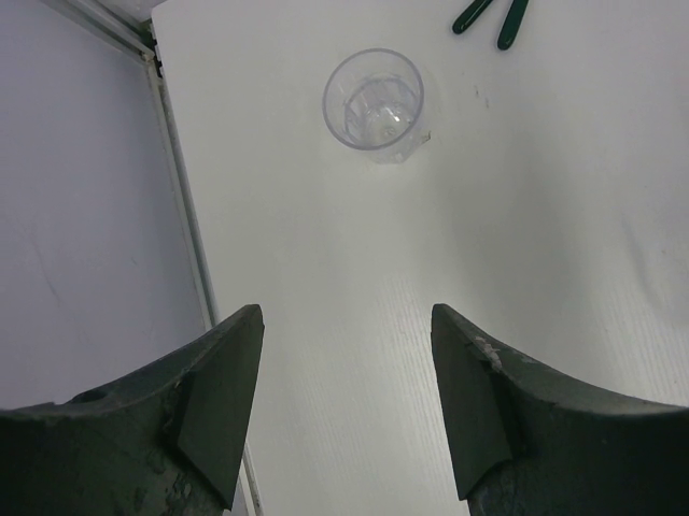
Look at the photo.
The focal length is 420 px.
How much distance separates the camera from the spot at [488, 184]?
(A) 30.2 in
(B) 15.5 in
B
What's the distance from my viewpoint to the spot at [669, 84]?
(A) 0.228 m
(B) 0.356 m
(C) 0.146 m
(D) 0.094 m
B
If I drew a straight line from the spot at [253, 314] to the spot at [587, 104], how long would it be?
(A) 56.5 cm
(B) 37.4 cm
B
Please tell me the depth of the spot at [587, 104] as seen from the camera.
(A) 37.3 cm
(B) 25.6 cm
A
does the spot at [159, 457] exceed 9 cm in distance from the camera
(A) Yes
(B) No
B
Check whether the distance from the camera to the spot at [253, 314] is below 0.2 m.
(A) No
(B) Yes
B
